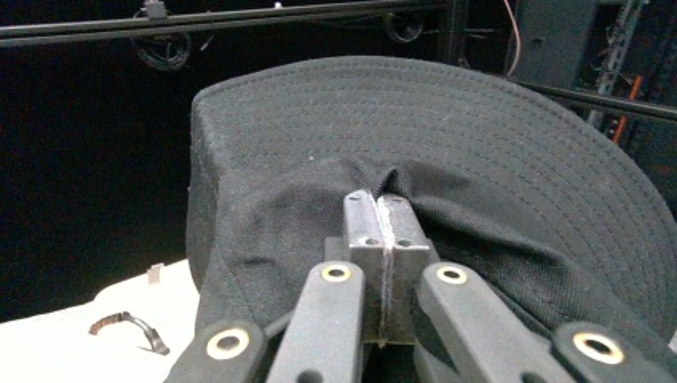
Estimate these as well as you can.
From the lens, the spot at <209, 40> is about 103.3 cm away.
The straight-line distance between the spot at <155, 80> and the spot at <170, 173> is 30.0 cm.
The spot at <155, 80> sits 101.4 cm from the camera.
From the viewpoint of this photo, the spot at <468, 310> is 6.1 cm away.
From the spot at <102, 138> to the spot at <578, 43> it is 155.2 cm.
